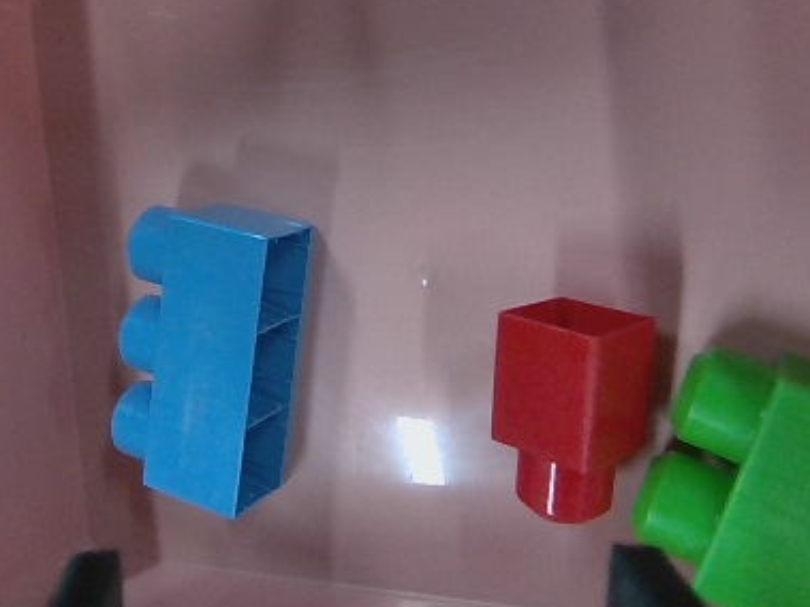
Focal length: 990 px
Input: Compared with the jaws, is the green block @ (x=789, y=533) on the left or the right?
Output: right
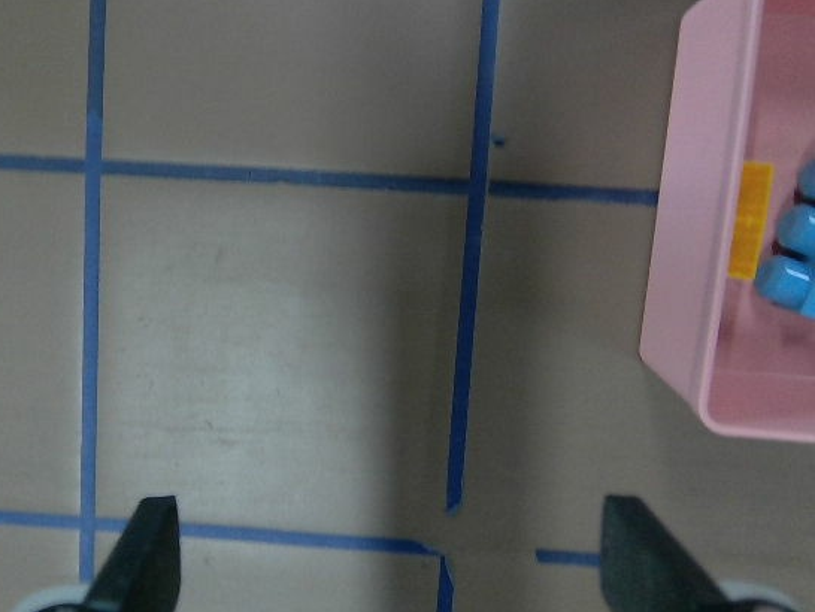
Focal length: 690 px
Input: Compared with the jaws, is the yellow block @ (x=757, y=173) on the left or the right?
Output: right
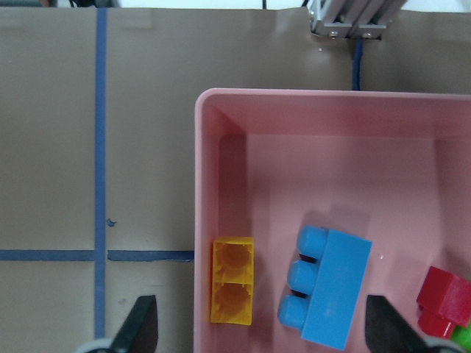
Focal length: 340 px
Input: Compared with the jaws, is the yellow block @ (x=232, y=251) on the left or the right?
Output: left
